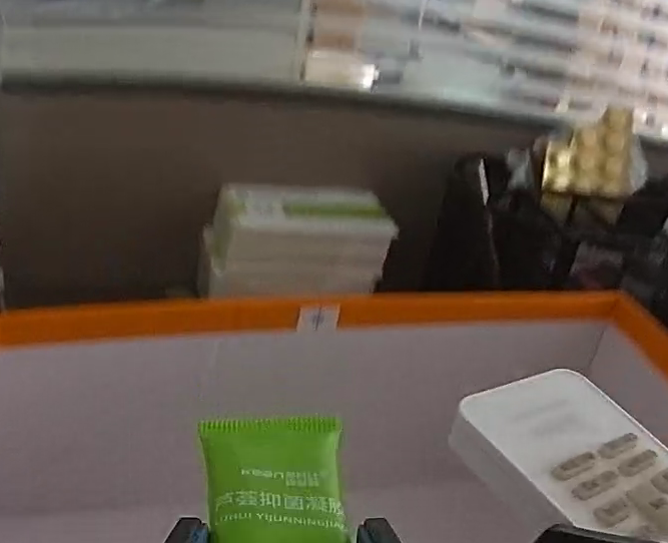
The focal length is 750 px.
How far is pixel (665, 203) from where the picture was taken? Close to 47.6 centimeters.
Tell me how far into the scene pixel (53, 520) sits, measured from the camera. Approximately 28.4 centimeters.
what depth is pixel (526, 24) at About 44.0 centimeters from the camera.
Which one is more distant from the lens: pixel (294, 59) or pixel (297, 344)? Pixel (294, 59) is farther.
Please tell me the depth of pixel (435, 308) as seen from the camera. Roughly 29.0 centimeters.
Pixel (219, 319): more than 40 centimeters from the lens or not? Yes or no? No
